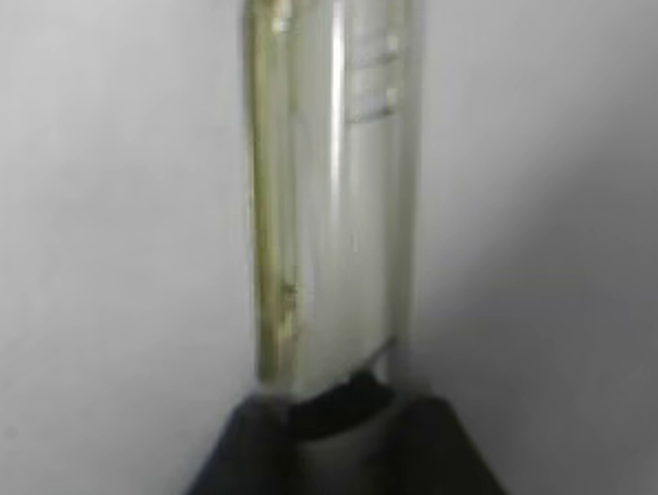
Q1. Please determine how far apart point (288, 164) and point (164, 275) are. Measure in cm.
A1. I'd say 1.8 cm.

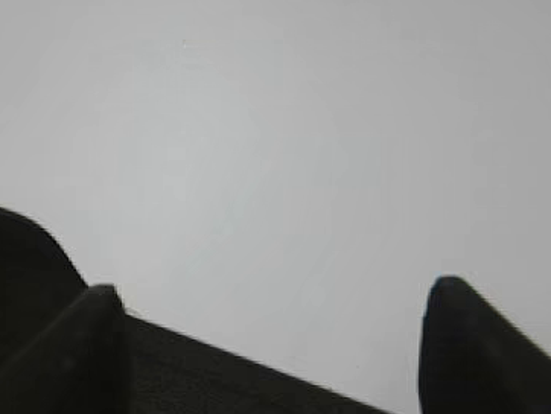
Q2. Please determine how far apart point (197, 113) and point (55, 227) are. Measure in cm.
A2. I'd say 8.0 cm.

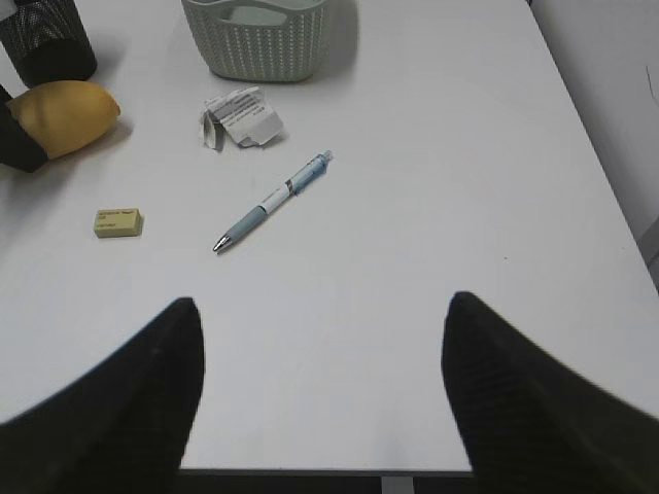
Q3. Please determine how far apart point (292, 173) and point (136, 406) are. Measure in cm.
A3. I'd say 38.1 cm.

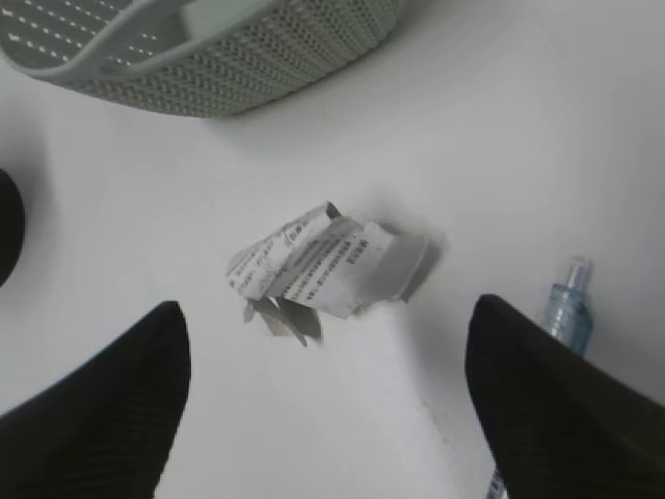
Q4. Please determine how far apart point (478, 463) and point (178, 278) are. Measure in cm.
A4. I'd say 14.8 cm.

